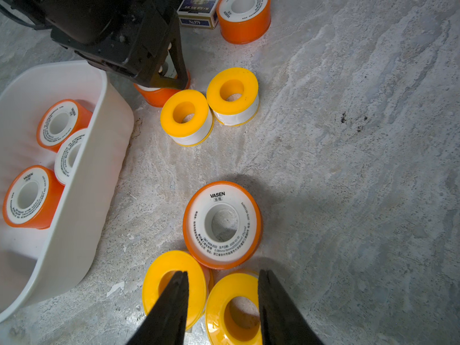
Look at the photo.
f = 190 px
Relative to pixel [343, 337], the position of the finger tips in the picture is higher.
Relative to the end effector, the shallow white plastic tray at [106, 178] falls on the left.
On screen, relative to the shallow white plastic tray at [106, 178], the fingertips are lower.
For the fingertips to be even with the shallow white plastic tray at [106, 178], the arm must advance 12.1 centimeters.
